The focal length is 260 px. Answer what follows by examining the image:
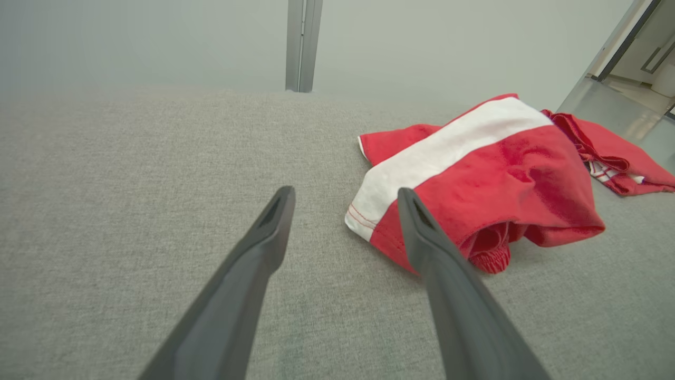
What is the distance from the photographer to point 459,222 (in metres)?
0.142

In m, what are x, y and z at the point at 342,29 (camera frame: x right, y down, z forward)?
(0.013, -0.369, 0.618)

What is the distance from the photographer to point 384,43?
25.97 inches

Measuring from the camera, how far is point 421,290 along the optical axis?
0.178 m

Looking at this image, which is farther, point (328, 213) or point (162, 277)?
point (328, 213)

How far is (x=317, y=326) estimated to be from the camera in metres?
0.151

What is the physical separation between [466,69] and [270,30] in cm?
56.3

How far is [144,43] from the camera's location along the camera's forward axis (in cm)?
55.1

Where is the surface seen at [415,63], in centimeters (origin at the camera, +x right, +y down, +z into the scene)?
(21.7, -32.8, 71.0)

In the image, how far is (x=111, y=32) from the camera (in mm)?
524

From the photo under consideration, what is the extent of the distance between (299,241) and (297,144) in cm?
12.0

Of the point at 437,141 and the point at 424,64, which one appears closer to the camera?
the point at 437,141

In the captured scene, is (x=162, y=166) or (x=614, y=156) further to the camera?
(x=614, y=156)

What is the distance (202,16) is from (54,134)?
0.443m

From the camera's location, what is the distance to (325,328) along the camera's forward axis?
0.151 metres

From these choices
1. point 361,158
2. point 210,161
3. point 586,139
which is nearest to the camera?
point 210,161

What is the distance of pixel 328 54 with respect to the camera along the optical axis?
652 mm

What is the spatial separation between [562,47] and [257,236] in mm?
1100

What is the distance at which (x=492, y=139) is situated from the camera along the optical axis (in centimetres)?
17.6

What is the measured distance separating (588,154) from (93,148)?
1.957 ft

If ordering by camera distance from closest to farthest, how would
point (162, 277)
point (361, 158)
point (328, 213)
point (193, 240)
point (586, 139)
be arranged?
point (162, 277) < point (193, 240) < point (328, 213) < point (361, 158) < point (586, 139)

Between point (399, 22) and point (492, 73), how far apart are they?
1.187 ft

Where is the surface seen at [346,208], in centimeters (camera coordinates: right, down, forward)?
(0.8, 2.3, 21.7)
